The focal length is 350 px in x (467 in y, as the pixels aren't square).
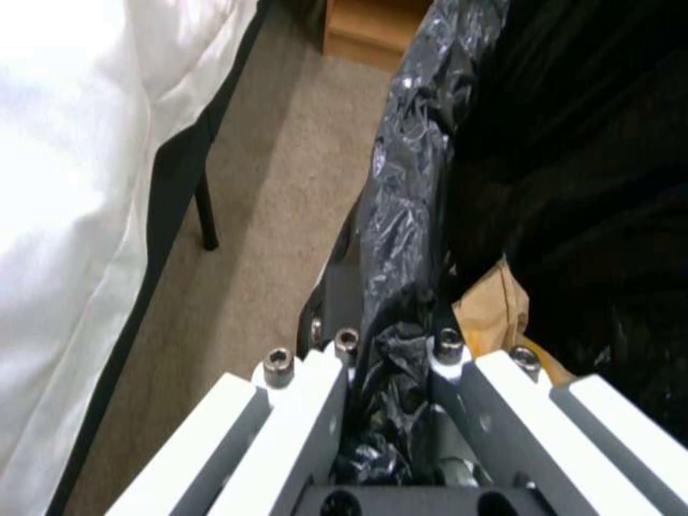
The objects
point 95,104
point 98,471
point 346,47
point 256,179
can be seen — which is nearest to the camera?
point 95,104

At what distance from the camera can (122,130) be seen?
0.650 ft

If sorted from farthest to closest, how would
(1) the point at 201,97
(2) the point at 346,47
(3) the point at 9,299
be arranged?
(2) the point at 346,47
(1) the point at 201,97
(3) the point at 9,299

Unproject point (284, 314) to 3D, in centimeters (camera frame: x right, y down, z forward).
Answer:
(-10.6, 8.0, 62.0)

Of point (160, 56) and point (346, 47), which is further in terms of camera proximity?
point (346, 47)

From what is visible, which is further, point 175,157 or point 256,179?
point 256,179

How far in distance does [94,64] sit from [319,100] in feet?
2.584

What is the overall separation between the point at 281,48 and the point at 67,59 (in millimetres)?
929

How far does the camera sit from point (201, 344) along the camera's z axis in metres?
0.568

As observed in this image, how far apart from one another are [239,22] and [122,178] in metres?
0.217

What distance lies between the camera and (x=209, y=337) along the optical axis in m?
0.576

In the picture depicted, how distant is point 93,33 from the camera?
0.539 feet

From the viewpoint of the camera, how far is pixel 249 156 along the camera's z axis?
2.564 ft

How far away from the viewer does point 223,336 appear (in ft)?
1.908

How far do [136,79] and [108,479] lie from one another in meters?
0.440

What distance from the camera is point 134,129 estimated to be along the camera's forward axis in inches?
8.40

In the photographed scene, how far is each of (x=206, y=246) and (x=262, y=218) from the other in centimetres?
11.8

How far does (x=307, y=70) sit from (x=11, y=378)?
0.924 meters

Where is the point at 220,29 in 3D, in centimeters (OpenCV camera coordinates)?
(-11.2, -15.1, 31.2)

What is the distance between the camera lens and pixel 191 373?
545 millimetres

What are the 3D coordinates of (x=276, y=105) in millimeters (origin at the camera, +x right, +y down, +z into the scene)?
(-171, -279, 879)

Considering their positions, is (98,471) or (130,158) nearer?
(130,158)

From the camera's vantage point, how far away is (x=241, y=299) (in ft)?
2.030
